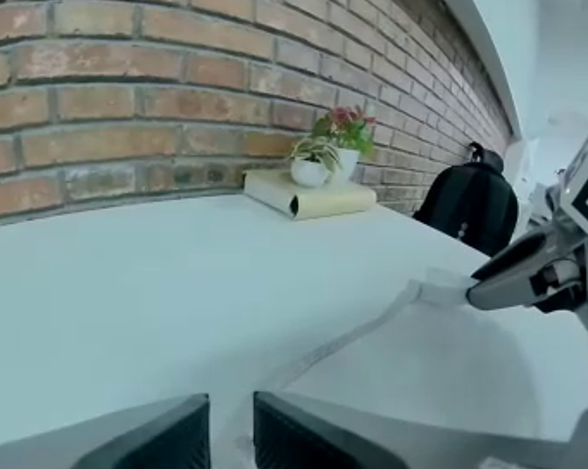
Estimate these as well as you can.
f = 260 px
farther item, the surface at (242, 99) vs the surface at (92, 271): The surface at (242, 99)
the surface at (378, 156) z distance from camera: 31.4 in
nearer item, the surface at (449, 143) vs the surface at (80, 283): The surface at (80, 283)
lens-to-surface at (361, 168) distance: 29.8 in
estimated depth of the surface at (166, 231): 11.8 in
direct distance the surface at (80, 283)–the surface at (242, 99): 15.4 in
